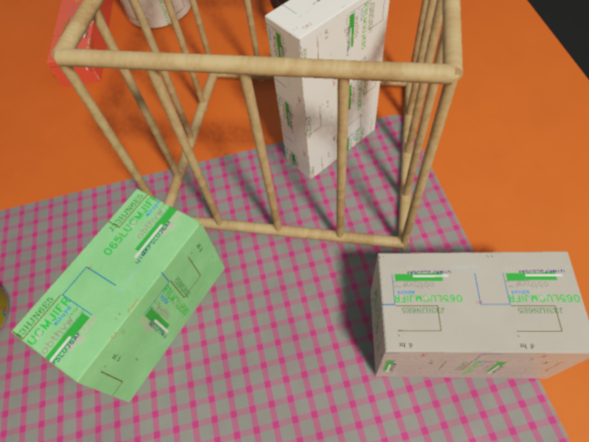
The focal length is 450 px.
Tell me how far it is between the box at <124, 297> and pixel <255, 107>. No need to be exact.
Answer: Roughly 15 cm
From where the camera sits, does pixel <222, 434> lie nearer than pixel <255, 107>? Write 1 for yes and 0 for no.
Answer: 0
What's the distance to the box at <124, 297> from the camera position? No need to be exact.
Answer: Roughly 30 cm
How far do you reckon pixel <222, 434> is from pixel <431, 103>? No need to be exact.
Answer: Roughly 28 cm
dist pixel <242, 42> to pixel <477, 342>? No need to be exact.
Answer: Roughly 43 cm
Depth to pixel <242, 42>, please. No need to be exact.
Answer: Roughly 55 cm
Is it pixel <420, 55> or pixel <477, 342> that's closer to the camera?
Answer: Pixel <477, 342>
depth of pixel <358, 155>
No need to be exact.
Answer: Roughly 45 cm
